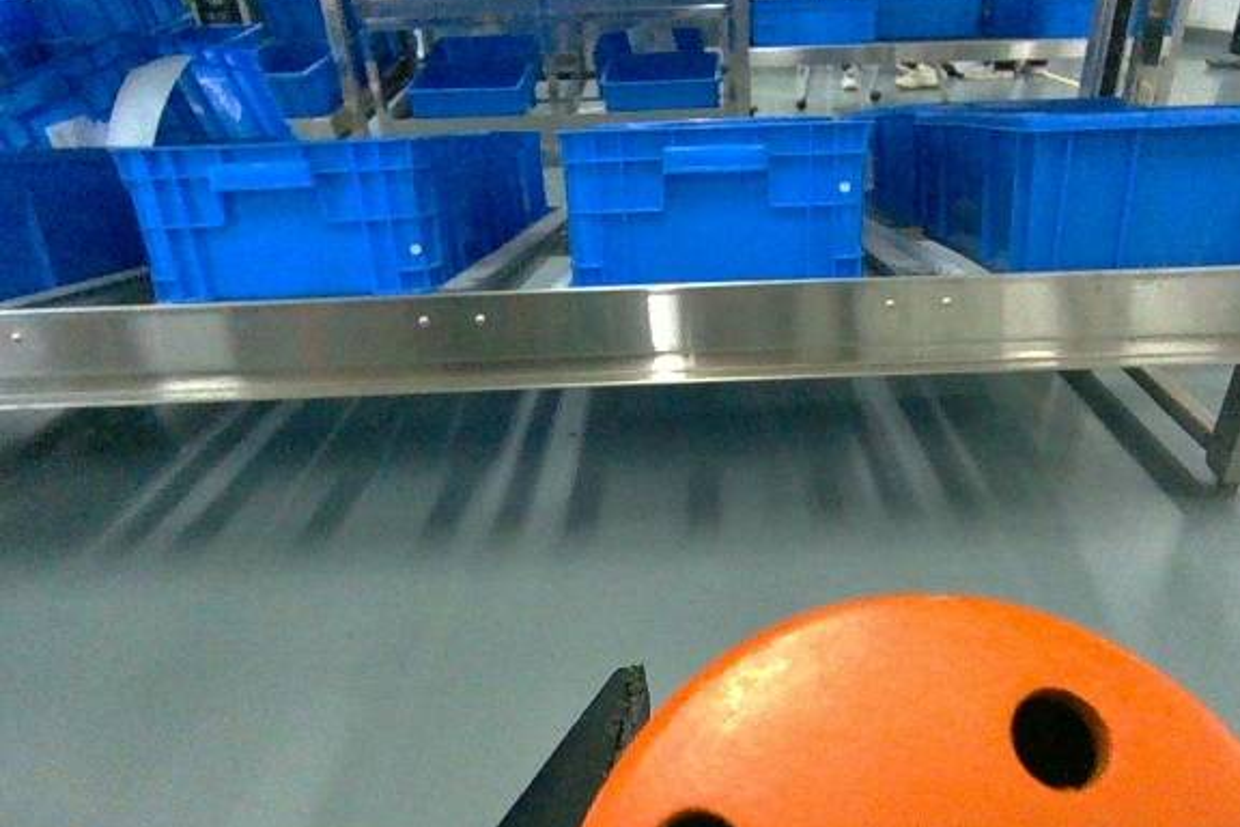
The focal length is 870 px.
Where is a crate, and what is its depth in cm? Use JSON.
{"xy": [735, 199], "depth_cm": 88.6}
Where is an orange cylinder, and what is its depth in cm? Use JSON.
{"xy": [907, 789], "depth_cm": 6.9}
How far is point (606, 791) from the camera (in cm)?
7.4
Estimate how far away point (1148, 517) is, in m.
1.144
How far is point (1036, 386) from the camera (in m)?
1.496
